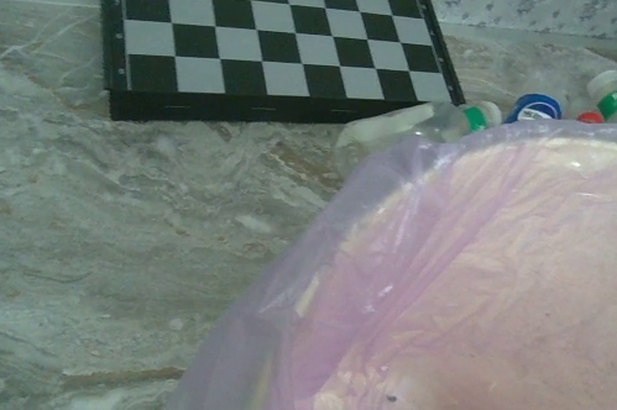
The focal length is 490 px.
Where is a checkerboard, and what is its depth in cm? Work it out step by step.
Location: (297, 48)
Opposite edges: (105, 48), (445, 48)
Span in pixels = 445 - 105 = 340 px
Physical span: about 35.2 cm
Depth = focal length * physical span / span in pixels = 490 * 35.2 / 340 = 50.7 cm
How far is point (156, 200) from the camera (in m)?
0.426
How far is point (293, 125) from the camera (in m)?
0.499
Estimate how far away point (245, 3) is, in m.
0.487
